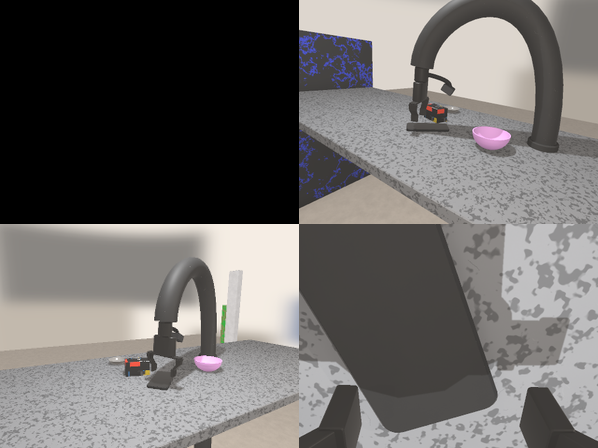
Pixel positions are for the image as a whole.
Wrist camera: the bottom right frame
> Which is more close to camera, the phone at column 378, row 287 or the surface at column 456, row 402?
The phone at column 378, row 287
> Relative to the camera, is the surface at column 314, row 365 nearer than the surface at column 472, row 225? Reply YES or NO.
NO
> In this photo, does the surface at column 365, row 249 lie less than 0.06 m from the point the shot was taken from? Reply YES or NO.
NO
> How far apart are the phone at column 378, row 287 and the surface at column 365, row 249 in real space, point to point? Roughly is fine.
0.02 m
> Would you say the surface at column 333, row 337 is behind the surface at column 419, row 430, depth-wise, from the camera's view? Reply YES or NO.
NO
